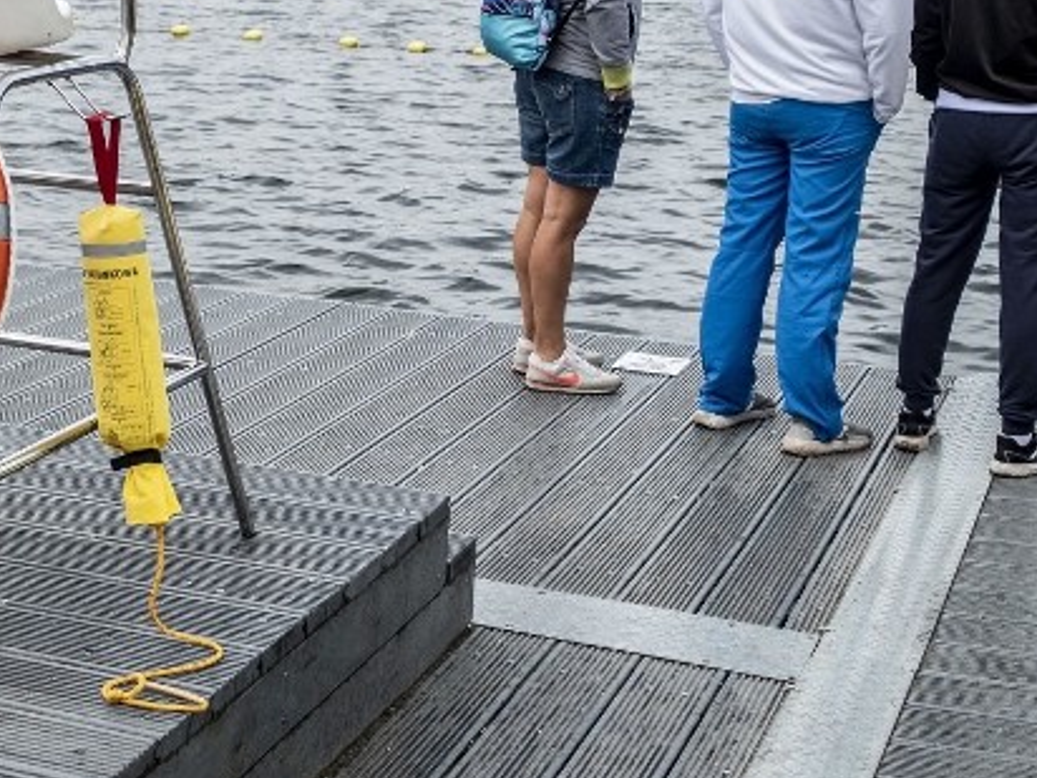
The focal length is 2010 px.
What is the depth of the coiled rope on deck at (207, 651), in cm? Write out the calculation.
Opposite edges: (163, 526), (106, 705)
True size ≈ 26.1 cm
Size in the image = √((163 − 106)² + (705 − 526)²) = 188 px
Distance = focal length × true size / size in the image = 2010 × 26.1 / 188 = 279.0 cm
